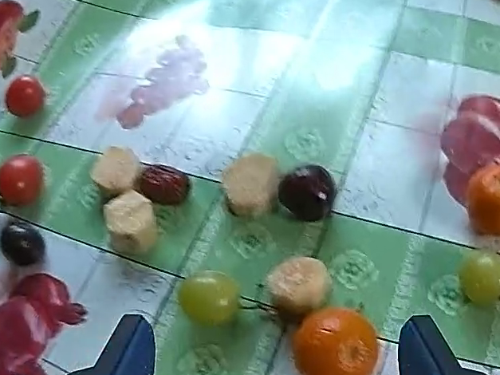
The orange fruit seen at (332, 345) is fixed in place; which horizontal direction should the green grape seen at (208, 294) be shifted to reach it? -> Right
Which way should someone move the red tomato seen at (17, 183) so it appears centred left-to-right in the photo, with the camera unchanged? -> Right
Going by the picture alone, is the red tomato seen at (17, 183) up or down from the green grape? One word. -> Up
